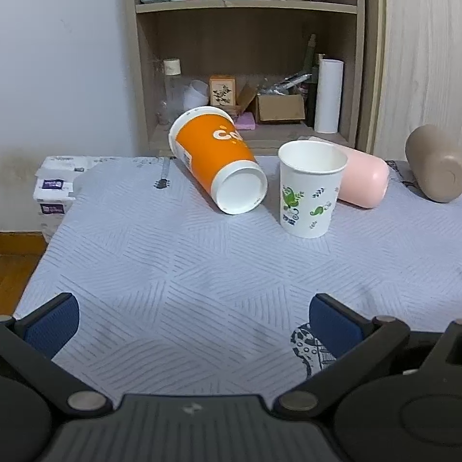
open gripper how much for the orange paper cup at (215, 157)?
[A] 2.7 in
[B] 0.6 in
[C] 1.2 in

A

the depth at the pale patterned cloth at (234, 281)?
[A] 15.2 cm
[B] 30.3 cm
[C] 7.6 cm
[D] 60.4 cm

B

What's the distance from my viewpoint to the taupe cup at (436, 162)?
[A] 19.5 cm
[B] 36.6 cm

B

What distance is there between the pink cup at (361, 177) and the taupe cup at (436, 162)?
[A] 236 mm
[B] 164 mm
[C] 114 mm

C

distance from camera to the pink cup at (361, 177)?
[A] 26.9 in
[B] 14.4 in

B

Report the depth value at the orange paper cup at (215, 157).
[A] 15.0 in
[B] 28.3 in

A

